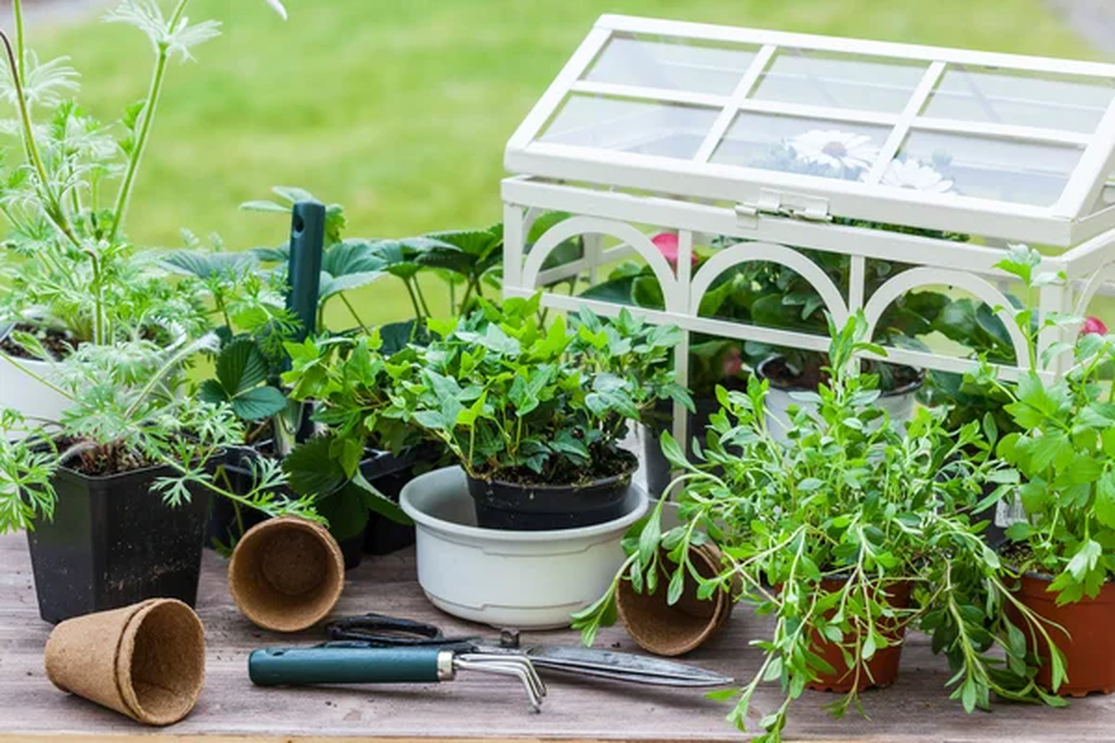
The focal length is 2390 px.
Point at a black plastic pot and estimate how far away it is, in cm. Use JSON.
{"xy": [116, 545], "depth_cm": 138.5}
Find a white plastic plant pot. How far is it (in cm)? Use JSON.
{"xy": [510, 558], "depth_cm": 140.6}
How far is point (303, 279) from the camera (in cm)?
148.3
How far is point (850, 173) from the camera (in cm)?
146.3
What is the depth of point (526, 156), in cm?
154.0
